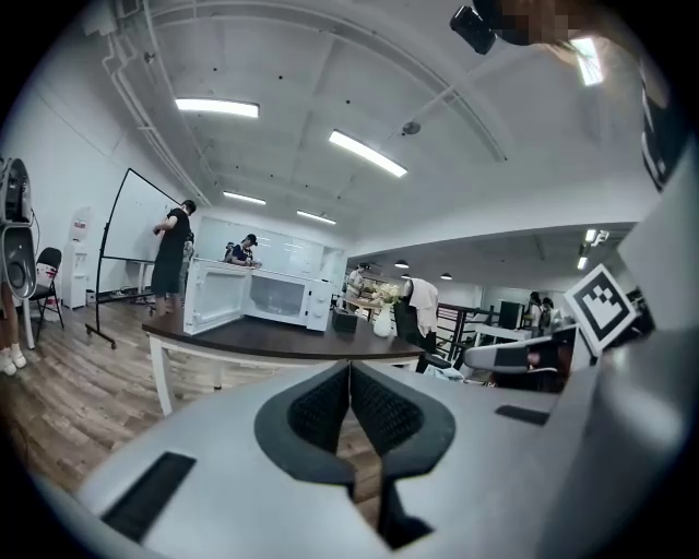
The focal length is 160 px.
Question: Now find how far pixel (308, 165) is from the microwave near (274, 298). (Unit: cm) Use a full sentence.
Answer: The straight-line distance between the microwave near (274, 298) and pixel (308, 165) is 421.6 cm.

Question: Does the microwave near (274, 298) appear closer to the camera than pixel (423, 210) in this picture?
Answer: Yes

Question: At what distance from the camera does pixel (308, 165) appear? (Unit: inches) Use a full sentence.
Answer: Seen from the camera, pixel (308, 165) lies at a depth of 144.8 in.

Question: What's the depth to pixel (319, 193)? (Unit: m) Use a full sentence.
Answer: Looking through the camera, pixel (319, 193) is about 5.023 m away.

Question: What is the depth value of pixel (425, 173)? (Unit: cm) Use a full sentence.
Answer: Relative to the camera, pixel (425, 173) sits at a depth of 308.5 cm.

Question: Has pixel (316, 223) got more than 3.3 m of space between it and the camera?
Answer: Yes

